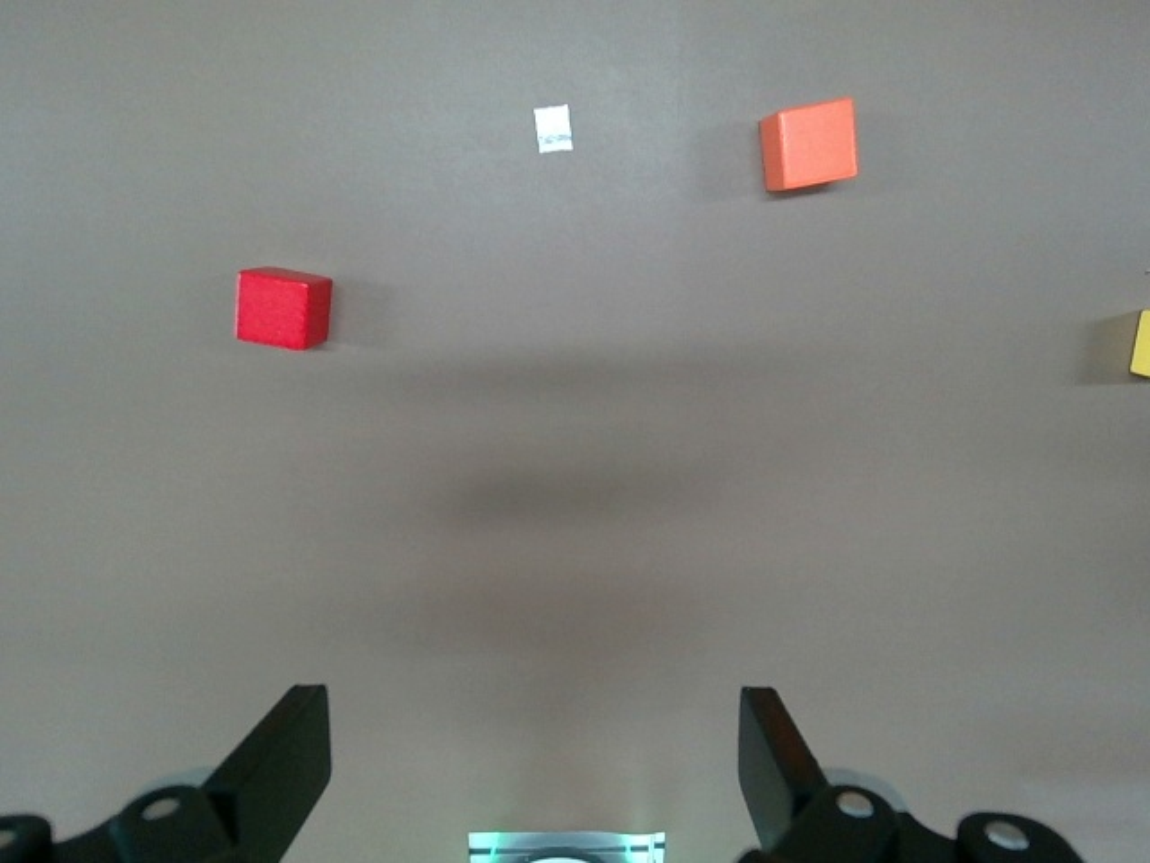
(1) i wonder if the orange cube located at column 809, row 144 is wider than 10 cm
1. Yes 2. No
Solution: 2. No
